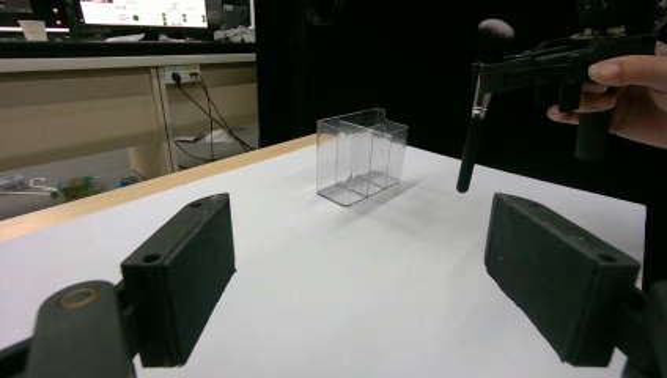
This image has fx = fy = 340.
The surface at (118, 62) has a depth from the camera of 1316 millimetres.
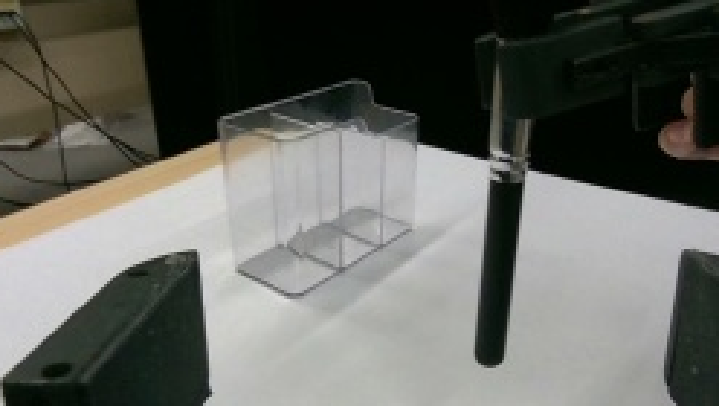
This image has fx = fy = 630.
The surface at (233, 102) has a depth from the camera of 1514 millimetres.
